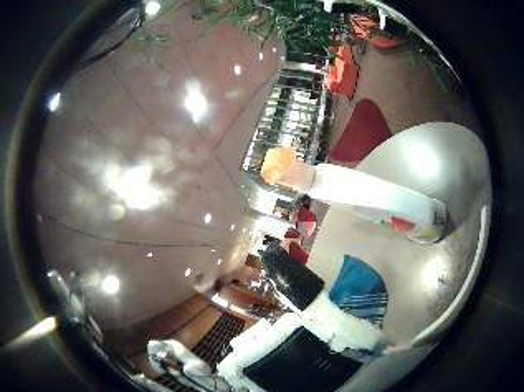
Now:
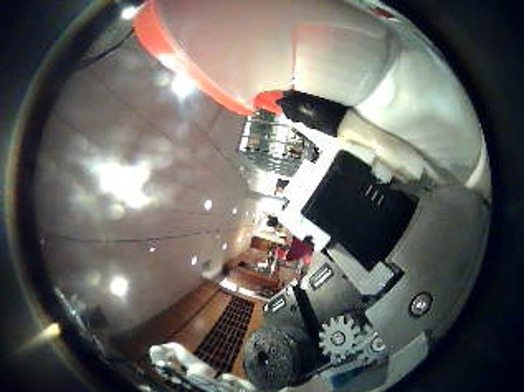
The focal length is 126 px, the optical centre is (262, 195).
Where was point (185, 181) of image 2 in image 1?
[189, 193]
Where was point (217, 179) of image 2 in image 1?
[218, 194]
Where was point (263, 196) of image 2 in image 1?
[261, 214]
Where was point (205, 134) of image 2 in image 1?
[210, 148]
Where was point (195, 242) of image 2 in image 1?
[191, 253]
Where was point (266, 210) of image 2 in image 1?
[264, 230]
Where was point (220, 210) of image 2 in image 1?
[218, 225]
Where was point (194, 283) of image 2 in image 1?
[185, 295]
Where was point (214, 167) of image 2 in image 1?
[216, 183]
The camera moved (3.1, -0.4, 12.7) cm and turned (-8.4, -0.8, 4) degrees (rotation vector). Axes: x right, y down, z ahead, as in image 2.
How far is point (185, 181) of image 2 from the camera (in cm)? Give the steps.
Same point in image 1: (189, 193)
Lens distortion: too large to triangulate
Estimated depth ≈ 248.3 cm
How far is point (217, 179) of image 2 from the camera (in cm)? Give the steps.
Same point in image 1: (218, 194)
Lens distortion: small
With the camera's turn undone = (218, 194) rotated by (8.4, 0.8, -4) degrees = (219, 178)
Parallax in x = 219 - 217 = 2 px, too small to triangulate
Estimated depth ≈ 357.0 cm
